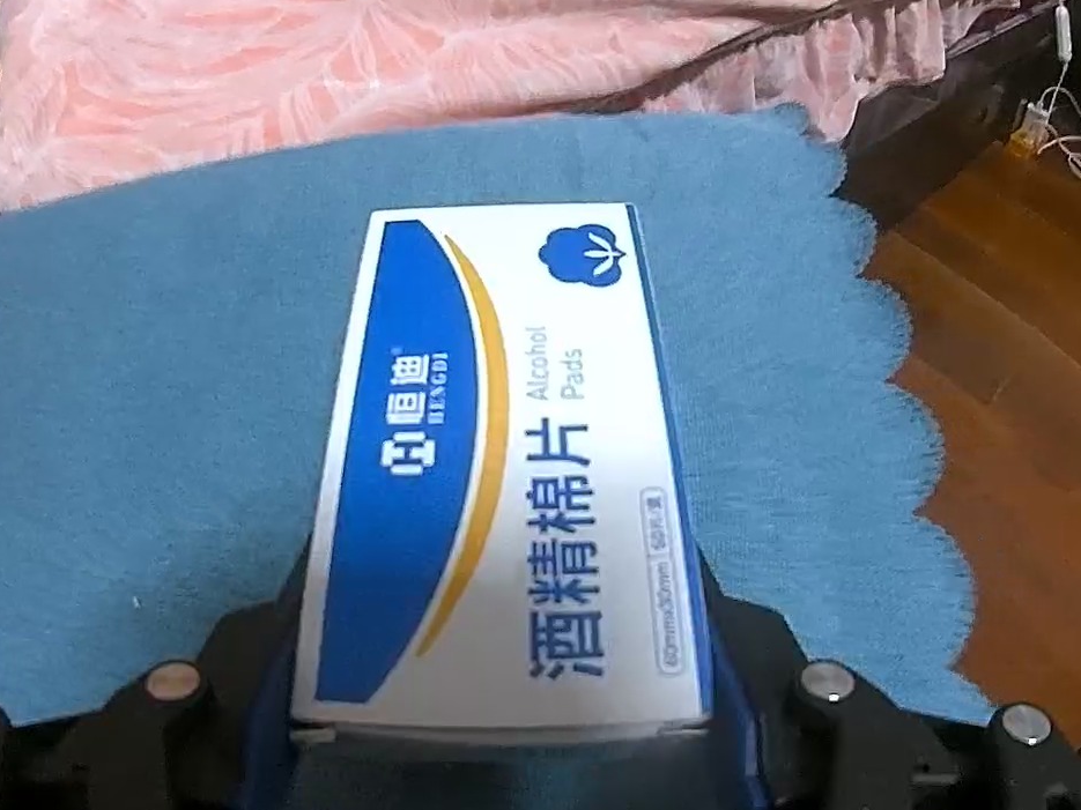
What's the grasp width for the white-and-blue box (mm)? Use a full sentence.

The width across the white-and-blue box works out to 52 mm.

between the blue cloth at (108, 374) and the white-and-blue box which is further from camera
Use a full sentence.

Comparing how far the blue cloth at (108, 374) and the white-and-blue box are from the camera, the farther is the blue cloth.

